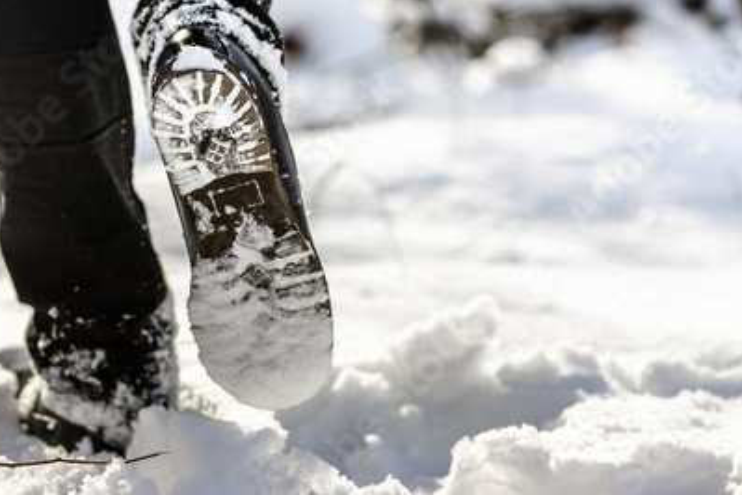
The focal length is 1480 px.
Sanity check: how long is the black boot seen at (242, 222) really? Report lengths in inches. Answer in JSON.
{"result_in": 11.4}
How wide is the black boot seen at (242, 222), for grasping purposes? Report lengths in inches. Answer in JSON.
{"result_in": 3.5}
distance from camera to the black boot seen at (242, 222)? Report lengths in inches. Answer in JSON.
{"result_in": 43.4}
